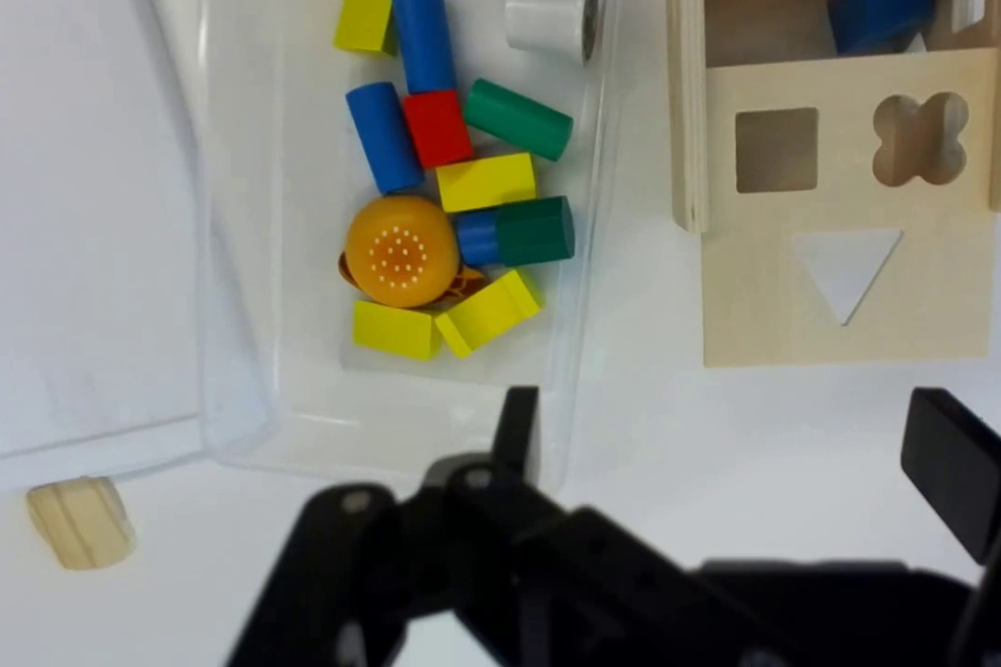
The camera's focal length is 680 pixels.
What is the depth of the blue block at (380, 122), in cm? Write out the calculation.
Real span ≈ 6.0 cm
Edge pixels: (368, 85), (403, 189)
Span in pixels = √((403 − 368)² + (189 − 85)²) = 110 px
Distance from the camera = focal length × real span ÷ span in pixels = 680 × 6.0 ÷ 110 = 37.1 cm
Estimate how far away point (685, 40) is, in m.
0.28
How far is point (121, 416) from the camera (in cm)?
47.0
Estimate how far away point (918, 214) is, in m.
0.29
